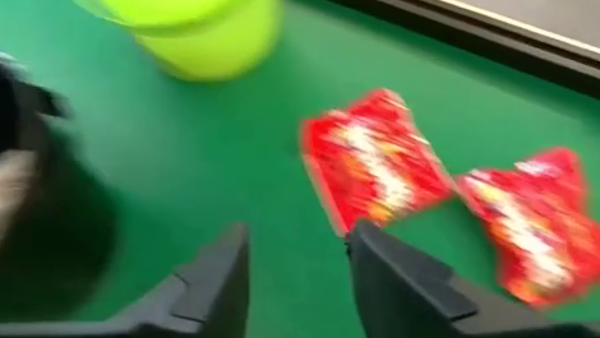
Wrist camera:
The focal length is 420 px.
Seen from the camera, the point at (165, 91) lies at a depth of 12.3in.
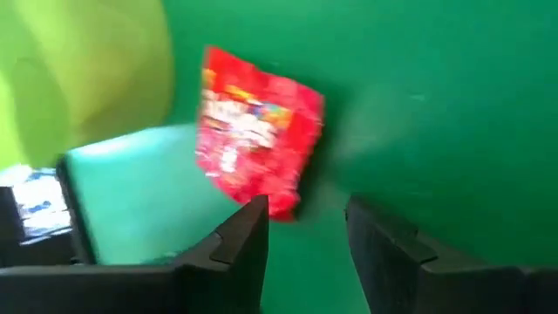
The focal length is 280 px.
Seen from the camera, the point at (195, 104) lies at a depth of 6.8in.
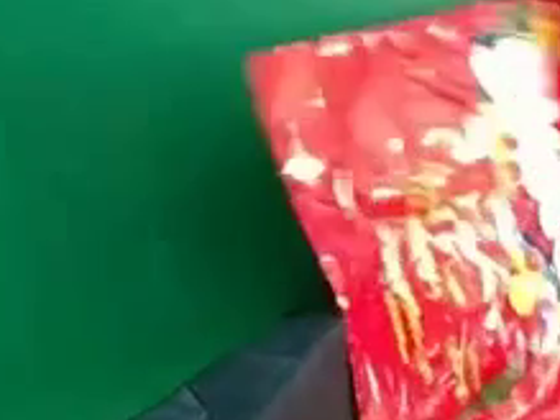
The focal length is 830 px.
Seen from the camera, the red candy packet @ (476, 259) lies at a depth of 3.9in.
